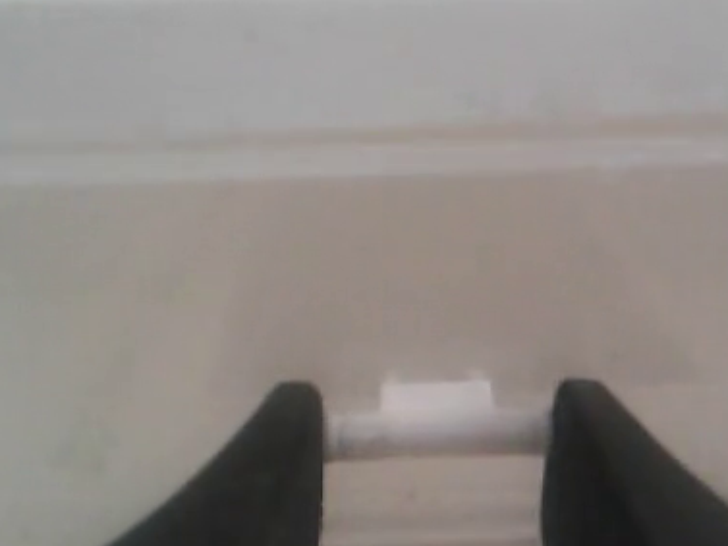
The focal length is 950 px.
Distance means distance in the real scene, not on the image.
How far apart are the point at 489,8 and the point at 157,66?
41 millimetres

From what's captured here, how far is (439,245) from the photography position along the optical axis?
134 mm

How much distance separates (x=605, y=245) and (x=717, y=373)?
3.0 cm

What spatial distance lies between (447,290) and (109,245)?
48mm

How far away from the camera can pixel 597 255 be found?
0.442ft

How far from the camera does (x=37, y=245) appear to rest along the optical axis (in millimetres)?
135

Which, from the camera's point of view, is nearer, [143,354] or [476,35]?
[476,35]

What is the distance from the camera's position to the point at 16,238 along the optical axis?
0.135 metres

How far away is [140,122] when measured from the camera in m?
0.120

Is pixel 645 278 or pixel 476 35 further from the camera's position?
pixel 645 278

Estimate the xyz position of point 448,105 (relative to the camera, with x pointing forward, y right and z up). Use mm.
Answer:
(119, 11, 21)

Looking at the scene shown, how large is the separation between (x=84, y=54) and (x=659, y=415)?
3.89 inches

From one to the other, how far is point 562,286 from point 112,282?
2.53 inches

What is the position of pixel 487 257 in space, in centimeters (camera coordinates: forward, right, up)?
(13.5, 1.8, 0.2)

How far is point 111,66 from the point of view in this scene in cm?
11.7

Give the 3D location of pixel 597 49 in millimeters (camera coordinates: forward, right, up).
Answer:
(117, 29, 28)

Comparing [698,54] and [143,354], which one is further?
[143,354]

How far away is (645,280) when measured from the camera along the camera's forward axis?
0.137m

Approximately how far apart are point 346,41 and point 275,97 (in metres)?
0.011

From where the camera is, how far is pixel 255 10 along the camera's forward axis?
11.5 centimetres

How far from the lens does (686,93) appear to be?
0.119m
